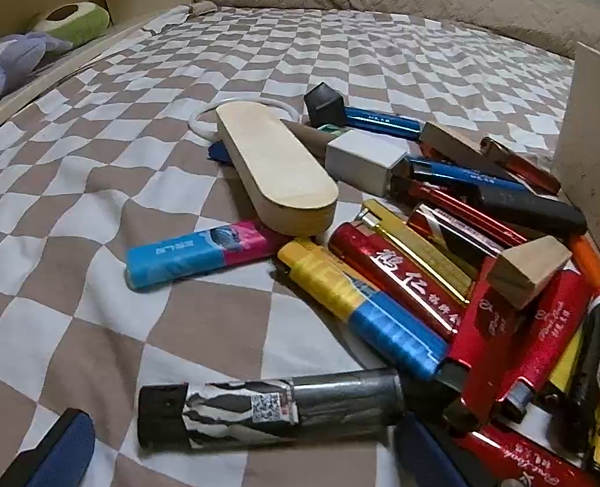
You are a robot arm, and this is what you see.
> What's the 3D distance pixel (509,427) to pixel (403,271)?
roughly 70 mm
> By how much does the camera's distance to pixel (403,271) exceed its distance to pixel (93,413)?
Just about 42 mm.
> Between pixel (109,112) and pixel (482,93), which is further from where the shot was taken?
Pixel (482,93), it's more distant.
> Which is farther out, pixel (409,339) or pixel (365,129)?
It's pixel (365,129).
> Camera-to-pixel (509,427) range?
Depth: 94 mm.
